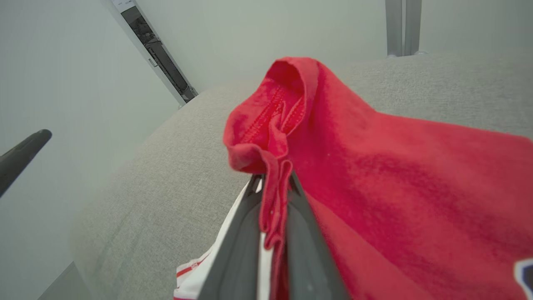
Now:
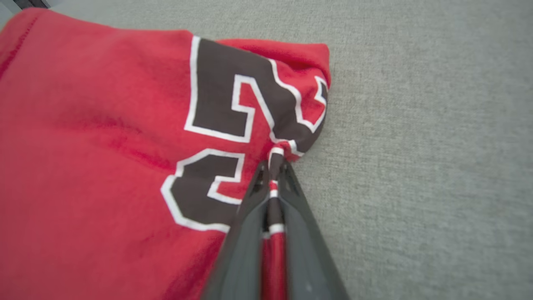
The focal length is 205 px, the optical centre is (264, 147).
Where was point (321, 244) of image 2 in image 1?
on the gripper
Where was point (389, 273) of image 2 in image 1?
out of view
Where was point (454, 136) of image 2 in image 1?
out of view
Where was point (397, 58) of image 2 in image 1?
out of view
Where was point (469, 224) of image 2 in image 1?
out of view
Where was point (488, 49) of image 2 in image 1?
out of view
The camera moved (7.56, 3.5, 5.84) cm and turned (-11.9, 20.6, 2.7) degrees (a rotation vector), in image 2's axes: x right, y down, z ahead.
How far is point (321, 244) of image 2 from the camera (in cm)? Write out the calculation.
Same point in image 1: it moves with the camera, so can't triangulate
Depth ≈ 6.0 cm
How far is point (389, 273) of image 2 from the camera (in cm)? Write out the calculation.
Same point in image 1: out of view, so can't triangulate
Depth ≈ 7.3 cm
